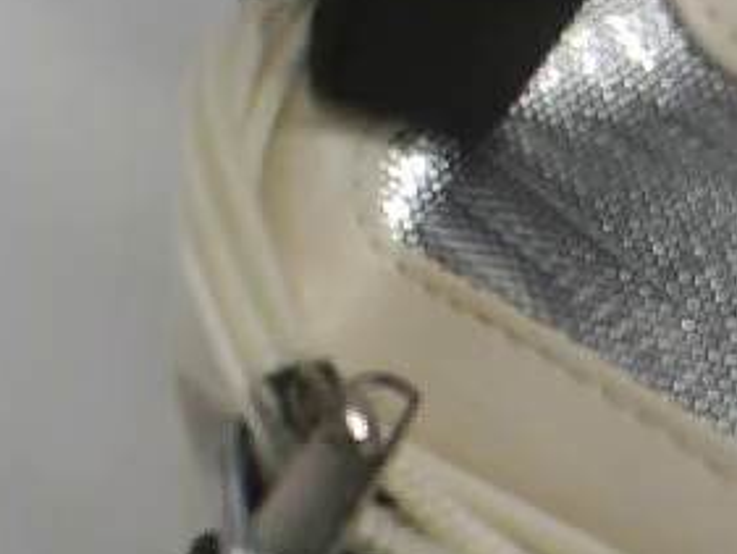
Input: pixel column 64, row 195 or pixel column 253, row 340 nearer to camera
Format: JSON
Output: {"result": "pixel column 253, row 340"}
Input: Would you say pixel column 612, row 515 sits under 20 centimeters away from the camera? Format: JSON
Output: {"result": true}
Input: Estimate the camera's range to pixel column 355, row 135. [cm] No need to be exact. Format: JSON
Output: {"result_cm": 12}
